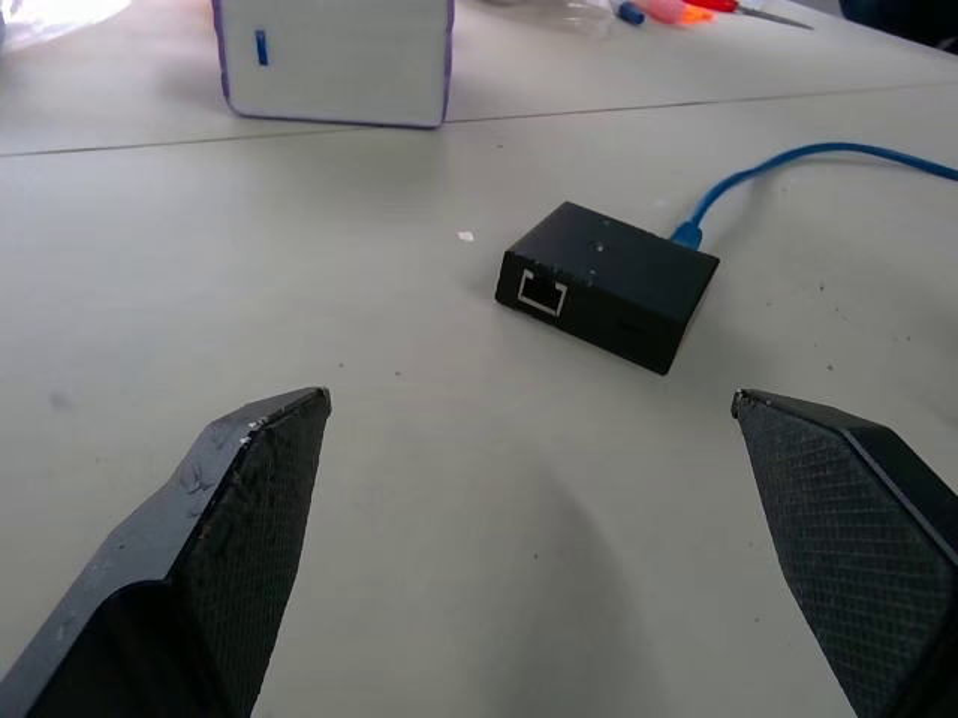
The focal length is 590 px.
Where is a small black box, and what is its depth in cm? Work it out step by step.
Pixel: (596, 277)
Edge pixels: (519, 241), (691, 317)
Span in pixels = sqrt((691 - 519)^2 + (317 - 241)^2) = 188 px
True span ≈ 5.5 cm
Distance = focal length * true span / span in pixels = 590 * 5.5 / 188 = 17.3 cm
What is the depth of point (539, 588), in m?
0.115
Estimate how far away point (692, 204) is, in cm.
25.1
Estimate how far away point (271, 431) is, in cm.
7.7
